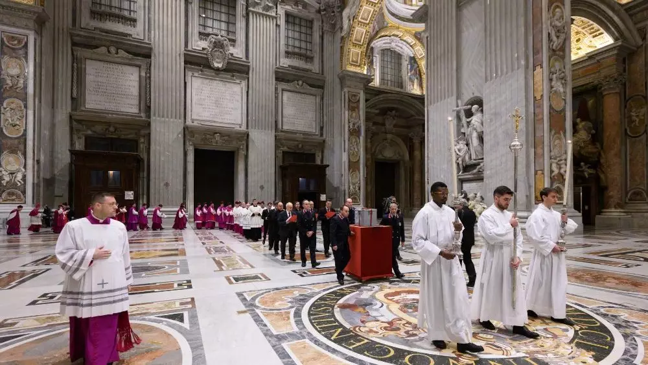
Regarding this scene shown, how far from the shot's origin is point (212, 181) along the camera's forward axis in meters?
21.6

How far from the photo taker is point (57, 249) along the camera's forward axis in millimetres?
2688

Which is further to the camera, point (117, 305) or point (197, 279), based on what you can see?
point (197, 279)

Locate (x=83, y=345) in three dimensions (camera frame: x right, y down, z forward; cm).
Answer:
(-212, 144, 300)

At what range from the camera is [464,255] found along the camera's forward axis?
5988 millimetres

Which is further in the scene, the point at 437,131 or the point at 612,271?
the point at 437,131

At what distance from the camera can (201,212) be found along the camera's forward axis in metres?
16.9

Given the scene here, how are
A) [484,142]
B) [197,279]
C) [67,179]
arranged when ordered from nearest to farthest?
1. [197,279]
2. [484,142]
3. [67,179]

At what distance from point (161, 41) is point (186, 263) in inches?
582

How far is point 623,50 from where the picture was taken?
55.7 ft

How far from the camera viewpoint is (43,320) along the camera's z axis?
4043 mm

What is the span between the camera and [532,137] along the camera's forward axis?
11.8 metres

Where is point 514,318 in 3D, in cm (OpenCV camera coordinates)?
(204, 146, 363)

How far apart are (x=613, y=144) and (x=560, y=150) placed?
8626 mm

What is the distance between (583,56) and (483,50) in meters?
9.67

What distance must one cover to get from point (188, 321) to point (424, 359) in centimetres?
268

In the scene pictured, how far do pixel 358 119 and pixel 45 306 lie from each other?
63.6 ft

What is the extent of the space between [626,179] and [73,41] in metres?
27.8

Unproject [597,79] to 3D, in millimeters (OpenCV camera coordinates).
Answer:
(14584, -5501, 18125)

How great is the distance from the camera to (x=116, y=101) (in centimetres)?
1698

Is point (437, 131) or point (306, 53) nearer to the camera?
point (437, 131)

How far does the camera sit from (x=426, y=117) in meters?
16.6

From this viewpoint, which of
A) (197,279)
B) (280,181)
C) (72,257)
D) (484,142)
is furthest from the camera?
(280,181)
